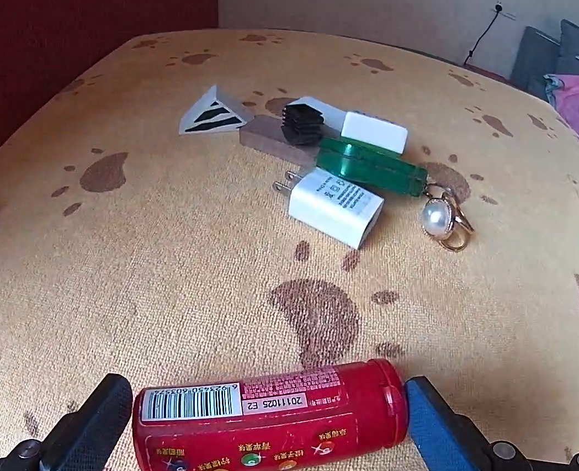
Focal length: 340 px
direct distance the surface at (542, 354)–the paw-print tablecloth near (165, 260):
21 cm.
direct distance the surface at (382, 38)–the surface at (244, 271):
167 cm.
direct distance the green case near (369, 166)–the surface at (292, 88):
17 cm.
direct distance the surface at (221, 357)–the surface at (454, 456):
10 cm.
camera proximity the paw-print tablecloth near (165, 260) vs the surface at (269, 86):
The paw-print tablecloth near (165, 260).
